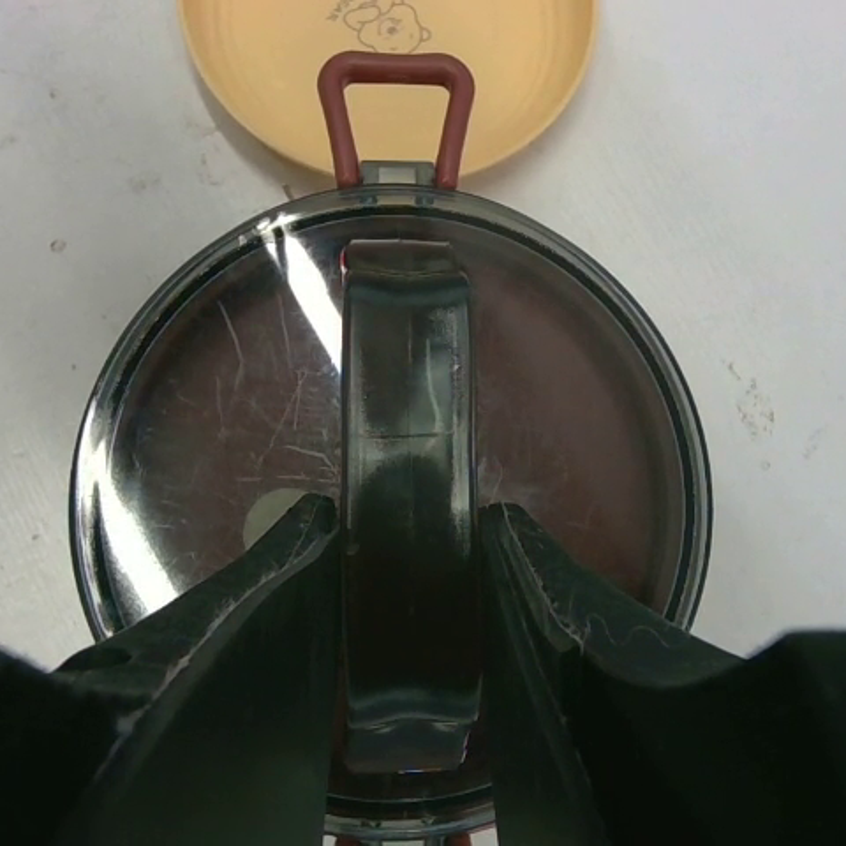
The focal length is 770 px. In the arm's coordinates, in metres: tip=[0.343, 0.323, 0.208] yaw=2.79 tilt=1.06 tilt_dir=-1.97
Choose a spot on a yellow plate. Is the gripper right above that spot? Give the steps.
Yellow plate: pixel (261, 43)
Spot straight below the gripper: (408, 515)
Offset right in the picture ≈ -0.062 m
Offset up in the picture ≈ 0.242 m
Picture right, in the arm's axes = (cos(yaw), sin(yaw)) = (cos(2.79), sin(2.79)) = (-0.939, 0.344)
Picture up, in the arm's axes = (-sin(yaw), cos(yaw)) = (-0.344, -0.939)
Move = offset right × picture right + offset up × picture up = -0.062 × (-0.939, 0.344) + 0.242 × (-0.344, -0.939) = (-0.025, -0.249) m
Goal = tip + move = (0.343, 0.323) + (-0.025, -0.249) = (0.318, 0.074) m
Length of the move = √((-0.025)² + (-0.249)²) = 0.250 m
Lined up (within 0.02 m)? 0.250 ≥ 0.02, so no
